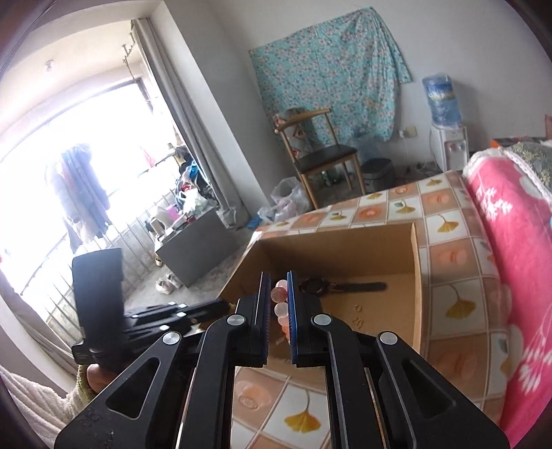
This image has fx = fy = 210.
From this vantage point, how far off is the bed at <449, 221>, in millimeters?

349 millimeters

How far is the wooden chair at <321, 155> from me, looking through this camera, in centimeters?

134.7 centimeters

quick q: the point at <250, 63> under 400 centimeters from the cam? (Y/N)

Y

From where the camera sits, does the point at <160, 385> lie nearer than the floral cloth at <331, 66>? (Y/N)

Y

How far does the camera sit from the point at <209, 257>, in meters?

1.556 meters

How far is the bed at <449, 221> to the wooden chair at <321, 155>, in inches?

43.4 inches

